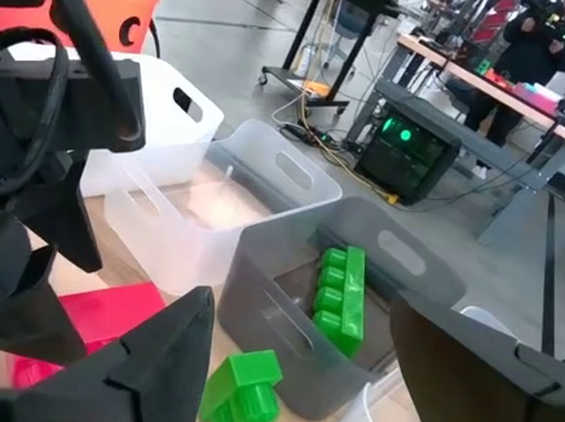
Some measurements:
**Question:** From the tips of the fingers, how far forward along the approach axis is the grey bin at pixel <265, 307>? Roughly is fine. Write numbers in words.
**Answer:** sixteen centimetres

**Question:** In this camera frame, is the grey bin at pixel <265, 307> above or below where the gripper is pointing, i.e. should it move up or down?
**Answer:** down

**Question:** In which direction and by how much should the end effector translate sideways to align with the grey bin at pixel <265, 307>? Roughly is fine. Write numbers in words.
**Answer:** left one centimetre

